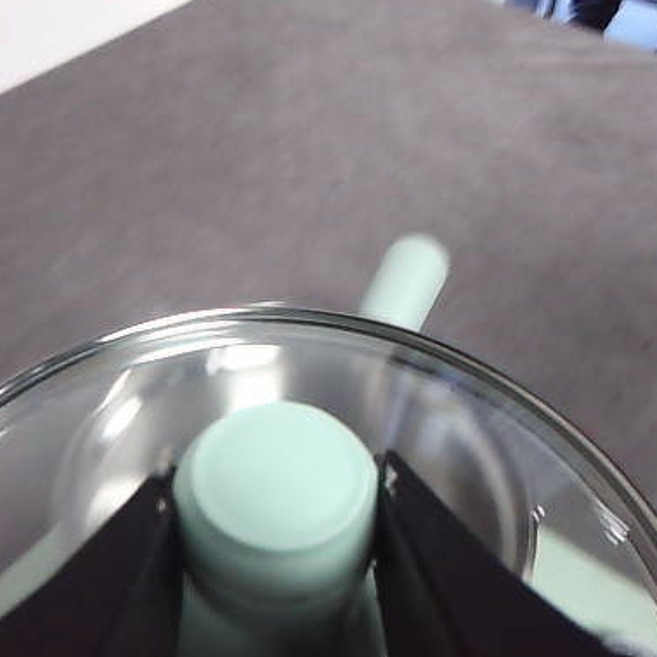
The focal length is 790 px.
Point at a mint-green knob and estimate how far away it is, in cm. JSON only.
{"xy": [274, 486], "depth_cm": 10.6}
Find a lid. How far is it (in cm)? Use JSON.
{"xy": [13, 486], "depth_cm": 16.9}
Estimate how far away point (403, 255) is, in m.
0.377
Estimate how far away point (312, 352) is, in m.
0.191
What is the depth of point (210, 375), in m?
0.187
